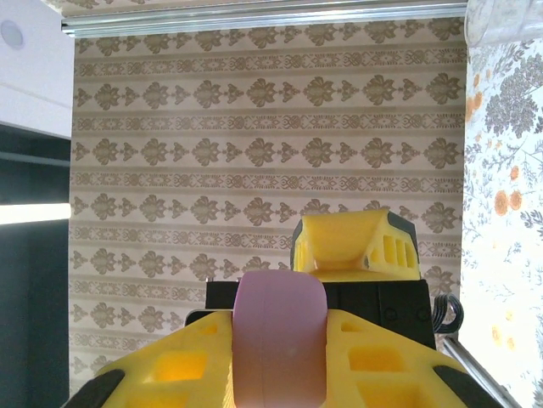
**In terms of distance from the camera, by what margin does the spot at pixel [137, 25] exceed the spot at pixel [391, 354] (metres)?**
Close to 0.755 m.

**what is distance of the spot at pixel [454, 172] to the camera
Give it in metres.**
The camera is 0.722 m from the spot at pixel [454, 172].

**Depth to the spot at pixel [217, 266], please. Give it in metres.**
Close to 0.812 m.

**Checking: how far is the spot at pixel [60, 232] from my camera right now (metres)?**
I'd say 2.903 m.

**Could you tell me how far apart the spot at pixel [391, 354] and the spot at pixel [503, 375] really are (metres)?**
My estimate is 0.561 m.

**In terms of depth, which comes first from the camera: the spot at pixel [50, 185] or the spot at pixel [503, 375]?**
The spot at pixel [503, 375].

